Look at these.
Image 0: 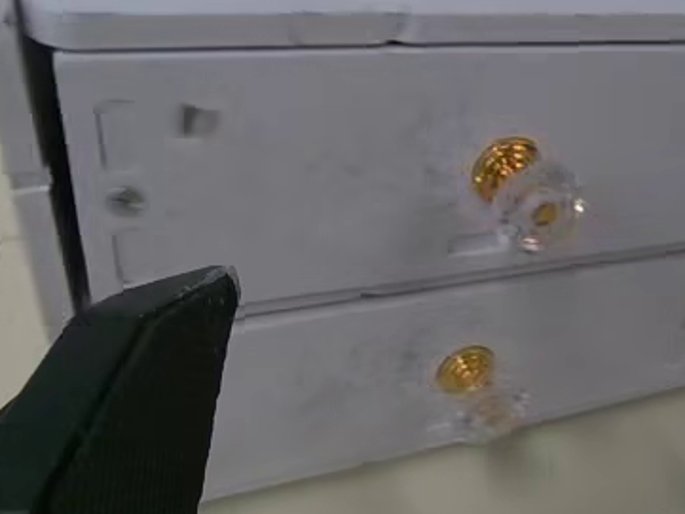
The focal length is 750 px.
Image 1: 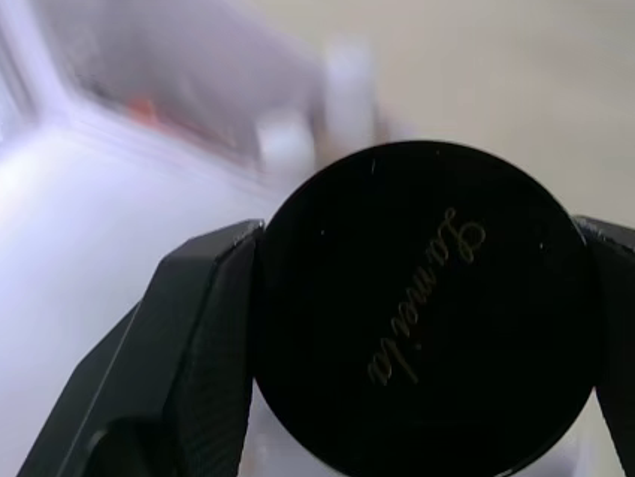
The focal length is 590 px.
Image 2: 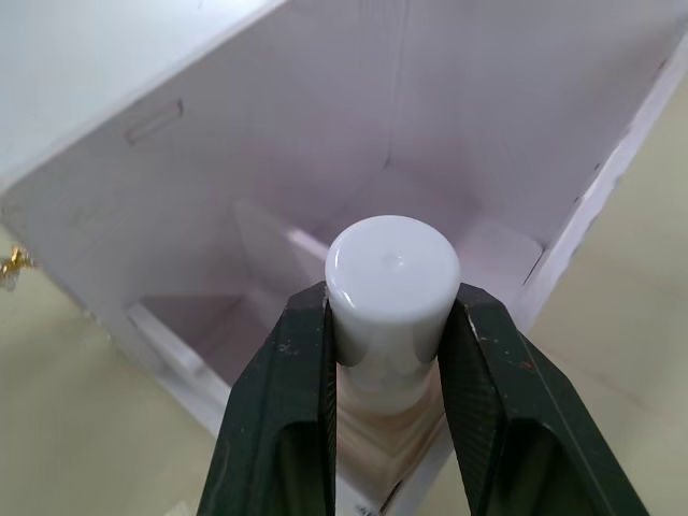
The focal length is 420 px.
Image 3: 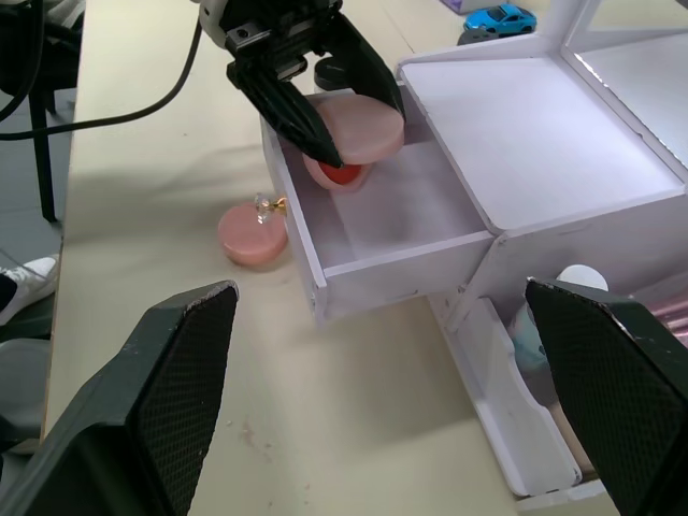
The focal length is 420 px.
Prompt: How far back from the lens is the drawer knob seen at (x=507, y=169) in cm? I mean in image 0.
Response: 13.8 centimetres.

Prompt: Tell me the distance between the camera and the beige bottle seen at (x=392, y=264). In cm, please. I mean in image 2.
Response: 8.0 centimetres.

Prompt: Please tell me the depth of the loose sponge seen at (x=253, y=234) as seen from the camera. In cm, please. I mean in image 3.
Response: 33.5 centimetres.

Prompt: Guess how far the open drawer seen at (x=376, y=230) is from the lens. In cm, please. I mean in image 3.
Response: 26.0 centimetres.

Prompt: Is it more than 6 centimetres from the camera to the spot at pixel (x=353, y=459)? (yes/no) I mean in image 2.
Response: Yes.

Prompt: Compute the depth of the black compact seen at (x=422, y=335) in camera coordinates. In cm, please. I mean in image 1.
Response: 8.2 centimetres.

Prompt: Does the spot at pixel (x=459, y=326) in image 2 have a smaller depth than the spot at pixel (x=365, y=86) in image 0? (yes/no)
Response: Yes.

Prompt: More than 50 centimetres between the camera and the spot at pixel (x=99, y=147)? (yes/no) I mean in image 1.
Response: No.

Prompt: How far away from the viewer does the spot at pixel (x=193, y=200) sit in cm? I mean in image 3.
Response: 36.6 centimetres.

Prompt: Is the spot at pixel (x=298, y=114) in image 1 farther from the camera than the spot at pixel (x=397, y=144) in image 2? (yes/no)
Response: Yes.

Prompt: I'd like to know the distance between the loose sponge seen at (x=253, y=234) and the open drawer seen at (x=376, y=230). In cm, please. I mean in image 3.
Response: 11.9 centimetres.

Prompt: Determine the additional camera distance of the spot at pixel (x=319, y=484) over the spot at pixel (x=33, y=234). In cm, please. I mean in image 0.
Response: 5.4 centimetres.

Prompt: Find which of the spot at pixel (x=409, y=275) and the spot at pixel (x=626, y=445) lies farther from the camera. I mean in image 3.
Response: The spot at pixel (x=409, y=275).

